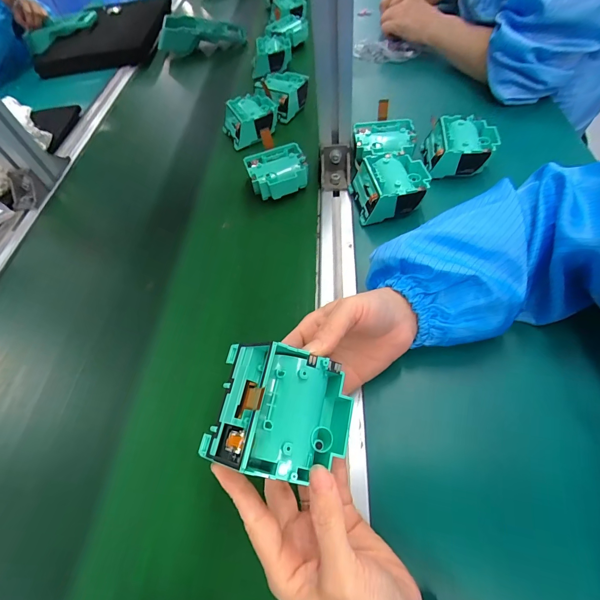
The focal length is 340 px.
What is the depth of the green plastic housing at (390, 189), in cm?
39.6
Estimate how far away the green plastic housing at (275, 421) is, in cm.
21.6
